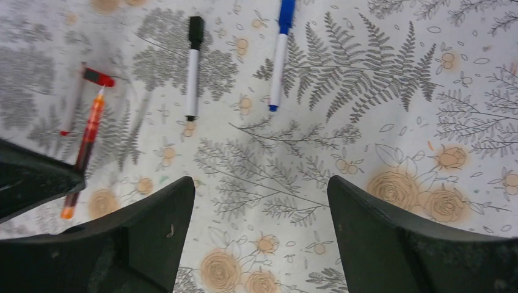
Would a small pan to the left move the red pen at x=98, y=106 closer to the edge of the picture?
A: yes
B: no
B
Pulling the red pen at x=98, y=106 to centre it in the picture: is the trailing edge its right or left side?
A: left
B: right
A
